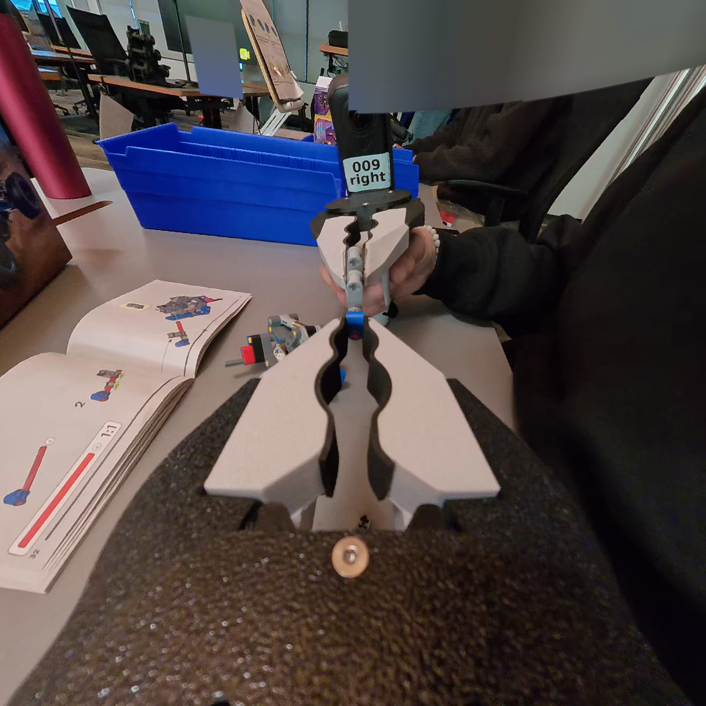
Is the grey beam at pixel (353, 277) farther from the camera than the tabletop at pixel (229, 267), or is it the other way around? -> tabletop
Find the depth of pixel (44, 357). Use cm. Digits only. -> 21.5
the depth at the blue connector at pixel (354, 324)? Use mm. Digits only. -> 139
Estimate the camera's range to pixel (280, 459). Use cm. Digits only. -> 7.1
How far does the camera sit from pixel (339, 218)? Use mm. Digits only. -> 234
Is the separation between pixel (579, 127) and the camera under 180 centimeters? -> Yes
